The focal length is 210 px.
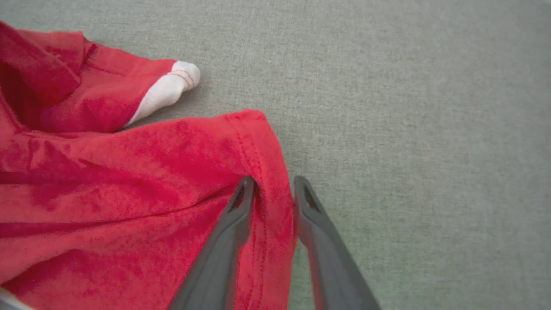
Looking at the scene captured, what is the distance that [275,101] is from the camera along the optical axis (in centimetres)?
15.0

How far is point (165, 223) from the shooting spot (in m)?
0.117

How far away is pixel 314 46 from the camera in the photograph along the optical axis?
16.6cm

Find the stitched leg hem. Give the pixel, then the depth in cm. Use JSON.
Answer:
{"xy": [262, 164], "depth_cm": 11.2}

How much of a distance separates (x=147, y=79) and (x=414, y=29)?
21.2 centimetres

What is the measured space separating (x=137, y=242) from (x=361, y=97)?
17.2 cm

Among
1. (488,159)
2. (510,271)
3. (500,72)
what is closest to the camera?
(510,271)

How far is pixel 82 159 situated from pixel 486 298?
0.776 ft

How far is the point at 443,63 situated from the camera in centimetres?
16.2

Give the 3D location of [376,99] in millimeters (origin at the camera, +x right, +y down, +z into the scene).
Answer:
(72, -52, 152)

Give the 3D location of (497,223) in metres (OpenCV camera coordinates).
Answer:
(0.134, 0.032, 0.122)

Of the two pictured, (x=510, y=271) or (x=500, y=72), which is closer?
(x=510, y=271)

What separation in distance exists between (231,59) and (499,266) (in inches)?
8.62

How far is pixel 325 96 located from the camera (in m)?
0.152

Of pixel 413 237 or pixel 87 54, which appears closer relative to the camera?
pixel 413 237

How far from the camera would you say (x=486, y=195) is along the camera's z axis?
5.05 inches

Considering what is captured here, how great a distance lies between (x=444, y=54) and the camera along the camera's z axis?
0.165 metres

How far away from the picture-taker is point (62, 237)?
112 mm
